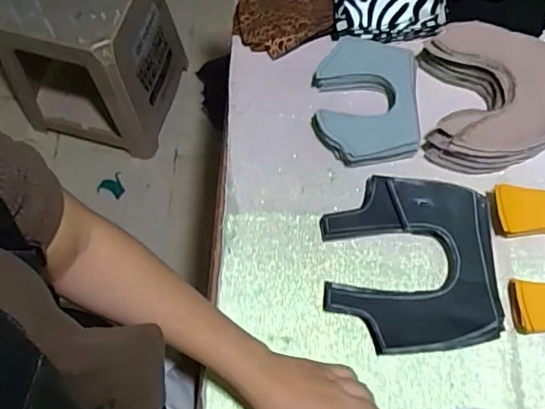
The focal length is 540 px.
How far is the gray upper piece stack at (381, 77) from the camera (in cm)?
65.4
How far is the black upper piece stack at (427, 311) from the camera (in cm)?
58.8
